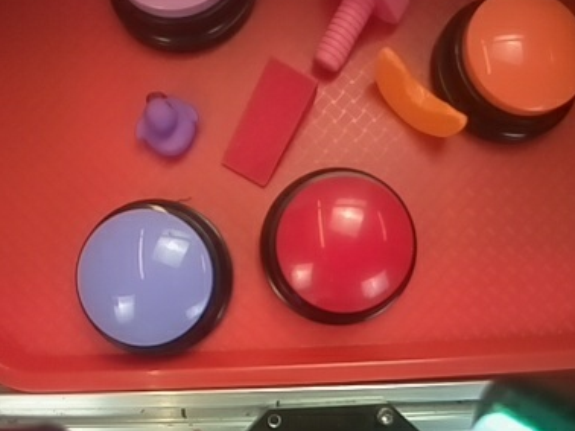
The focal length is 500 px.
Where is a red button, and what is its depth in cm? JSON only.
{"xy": [339, 244], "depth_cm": 25.9}
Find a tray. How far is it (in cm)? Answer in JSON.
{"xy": [557, 300], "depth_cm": 29.1}
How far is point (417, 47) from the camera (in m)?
0.29
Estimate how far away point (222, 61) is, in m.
0.29
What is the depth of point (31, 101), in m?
0.29
